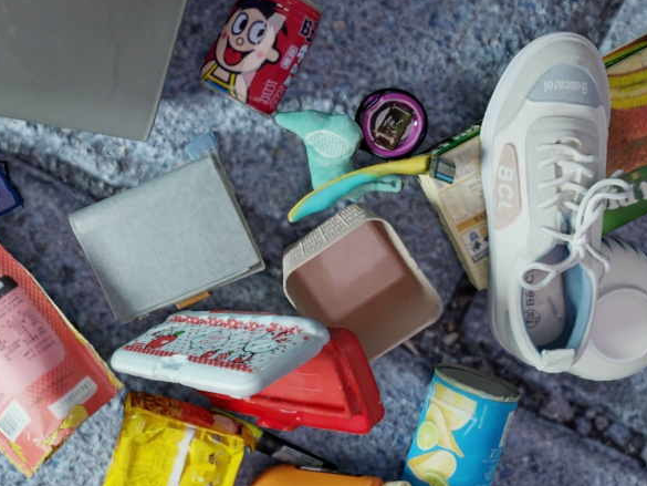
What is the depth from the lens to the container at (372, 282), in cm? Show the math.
Opposite edges: (316, 227), (396, 346)
True span across the view ≈ 10.9 cm
Span in pixels = √((396 - 316)² + (346 - 227)²) = 143 px
Focal length ≈ 1010 px
Distance = focal length · true span / span in pixels = 1010 · 10.9 / 143 = 77.0 cm
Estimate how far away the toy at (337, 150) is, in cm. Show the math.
Opposite edges: (274, 114), (401, 188)
True span across the view ≈ 11.4 cm
Span in pixels = √((401 - 274)² + (188 - 114)²) = 147 px
Distance = focal length · true span / span in pixels = 1010 · 11.4 / 147 = 78.3 cm
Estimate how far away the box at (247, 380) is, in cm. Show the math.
Opposite edges: (109, 361), (377, 387)
True span across the view ≈ 19.5 cm
Span in pixels = √((377 - 109)² + (387 - 361)²) = 269 px
Distance = focal length · true span / span in pixels = 1010 · 19.5 / 269 = 73.2 cm
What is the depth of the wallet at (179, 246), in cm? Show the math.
Opposite edges: (94, 272), (239, 208)
True span across the view ≈ 12.7 cm
Span in pixels = √((239 - 94)² + (272 - 208)²) = 158 px
Distance = focal length · true span / span in pixels = 1010 · 12.7 / 158 = 81.2 cm
